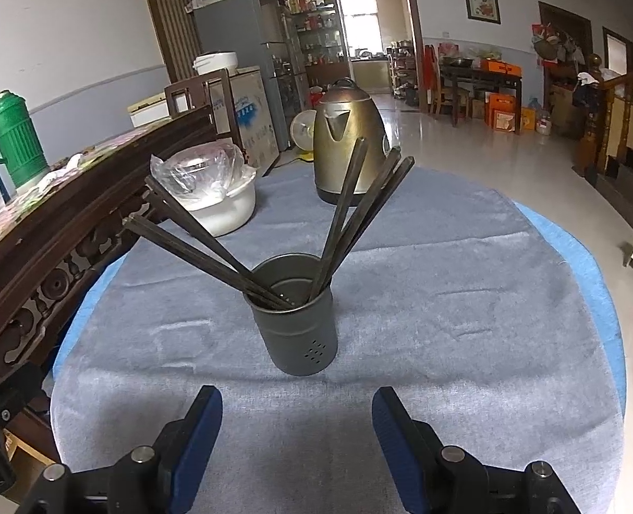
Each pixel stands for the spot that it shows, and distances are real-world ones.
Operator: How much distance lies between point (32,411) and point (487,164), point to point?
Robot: 114.1 in
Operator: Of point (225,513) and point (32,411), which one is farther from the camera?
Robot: point (32,411)
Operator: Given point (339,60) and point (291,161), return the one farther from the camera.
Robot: point (339,60)
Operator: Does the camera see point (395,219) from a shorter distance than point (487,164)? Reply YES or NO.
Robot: YES
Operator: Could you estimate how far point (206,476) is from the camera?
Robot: 8.9 in
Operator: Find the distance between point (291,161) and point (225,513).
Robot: 105.9 in
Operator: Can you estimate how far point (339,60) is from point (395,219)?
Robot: 171.9 in
